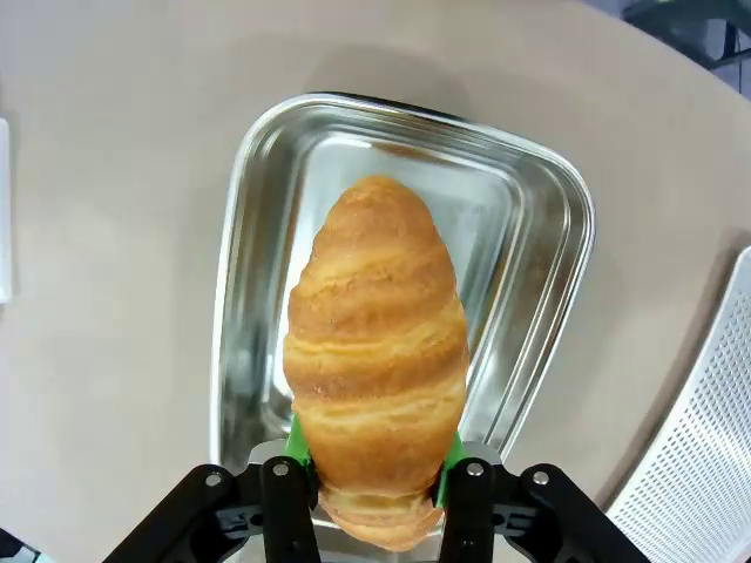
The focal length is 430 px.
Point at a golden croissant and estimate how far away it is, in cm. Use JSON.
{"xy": [376, 340], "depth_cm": 10.2}
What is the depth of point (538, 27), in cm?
15.9
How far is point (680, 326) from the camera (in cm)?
20.9
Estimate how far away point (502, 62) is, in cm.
16.7
